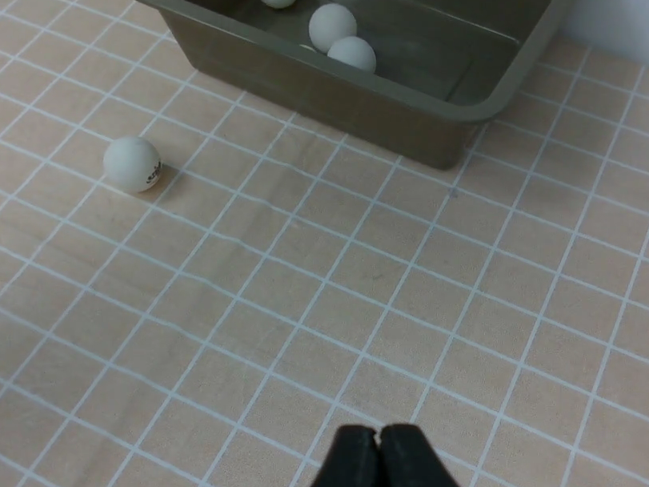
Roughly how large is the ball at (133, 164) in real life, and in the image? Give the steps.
Physical span ≈ 3.9 cm
Edge pixels: (104, 171), (159, 158)
Apparent span = √((159 − 104)² + (171 − 158)²) = 57 px
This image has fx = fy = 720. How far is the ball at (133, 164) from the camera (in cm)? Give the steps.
Depth = focal length × physical span ÷ apparent span = 720 × 3.9 ÷ 57 = 49.3 cm
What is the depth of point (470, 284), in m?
0.508
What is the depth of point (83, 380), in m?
0.465
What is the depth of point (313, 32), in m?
0.593
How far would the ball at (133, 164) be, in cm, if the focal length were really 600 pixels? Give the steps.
Depth = focal length × physical span ÷ apparent span = 600 × 3.9 ÷ 57 = 41.1 cm
